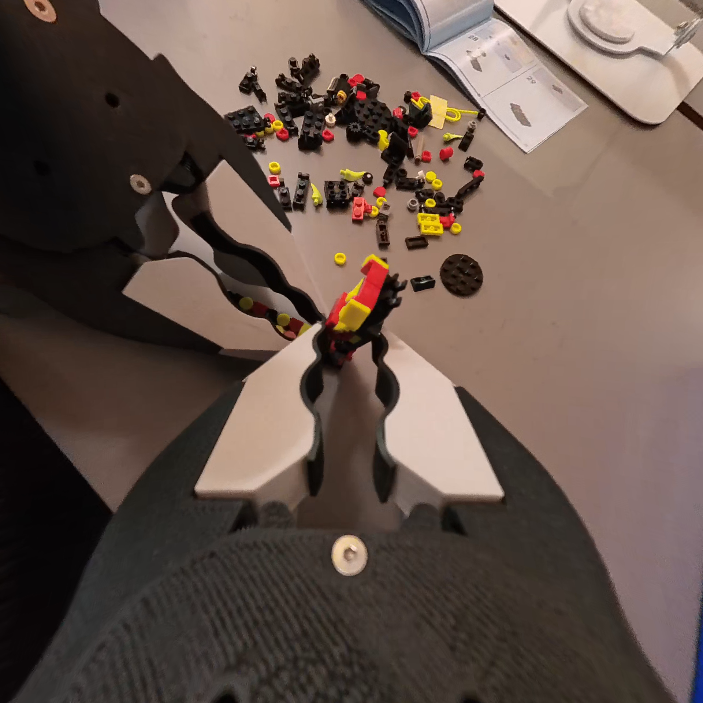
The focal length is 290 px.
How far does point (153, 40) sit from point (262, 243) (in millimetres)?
242

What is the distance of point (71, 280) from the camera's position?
91mm

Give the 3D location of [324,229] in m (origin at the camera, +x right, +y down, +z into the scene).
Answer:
(-0.019, -0.087, 0.210)

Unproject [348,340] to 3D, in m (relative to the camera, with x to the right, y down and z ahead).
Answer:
(-0.001, -0.005, 0.132)

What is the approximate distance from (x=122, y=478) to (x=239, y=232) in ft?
0.459

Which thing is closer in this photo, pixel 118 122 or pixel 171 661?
pixel 171 661

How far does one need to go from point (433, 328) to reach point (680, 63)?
1.424 feet

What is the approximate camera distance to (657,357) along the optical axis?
222mm

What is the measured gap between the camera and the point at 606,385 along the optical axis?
0.210 m

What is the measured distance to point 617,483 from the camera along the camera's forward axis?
0.193m

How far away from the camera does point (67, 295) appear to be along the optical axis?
0.299 feet

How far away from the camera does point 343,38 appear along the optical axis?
10.24 inches

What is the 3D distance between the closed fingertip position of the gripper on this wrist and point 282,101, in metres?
0.200

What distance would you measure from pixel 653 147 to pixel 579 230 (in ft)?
0.478

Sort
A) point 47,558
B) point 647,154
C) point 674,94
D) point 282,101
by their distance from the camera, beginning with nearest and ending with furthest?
point 47,558 < point 282,101 < point 647,154 < point 674,94

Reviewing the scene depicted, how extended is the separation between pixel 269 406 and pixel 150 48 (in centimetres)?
31.4

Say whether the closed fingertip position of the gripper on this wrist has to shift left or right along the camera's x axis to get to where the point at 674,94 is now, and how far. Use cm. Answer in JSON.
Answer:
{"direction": "right", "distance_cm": 33.1}

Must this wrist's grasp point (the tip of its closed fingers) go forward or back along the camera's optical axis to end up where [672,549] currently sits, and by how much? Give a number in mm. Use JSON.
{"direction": "forward", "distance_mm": 34}

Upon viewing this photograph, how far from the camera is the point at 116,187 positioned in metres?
0.093

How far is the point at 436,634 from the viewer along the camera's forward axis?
0.136 feet

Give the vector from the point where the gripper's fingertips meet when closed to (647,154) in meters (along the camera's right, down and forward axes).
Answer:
(0.280, -0.172, 0.126)

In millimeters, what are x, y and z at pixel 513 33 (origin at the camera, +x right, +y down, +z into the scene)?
(159, -311, 288)

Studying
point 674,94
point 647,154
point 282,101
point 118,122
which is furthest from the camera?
point 674,94

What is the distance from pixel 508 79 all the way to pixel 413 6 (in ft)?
0.343

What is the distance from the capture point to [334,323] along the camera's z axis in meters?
0.127

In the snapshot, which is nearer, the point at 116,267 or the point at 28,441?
the point at 116,267

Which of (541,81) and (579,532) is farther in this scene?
(541,81)
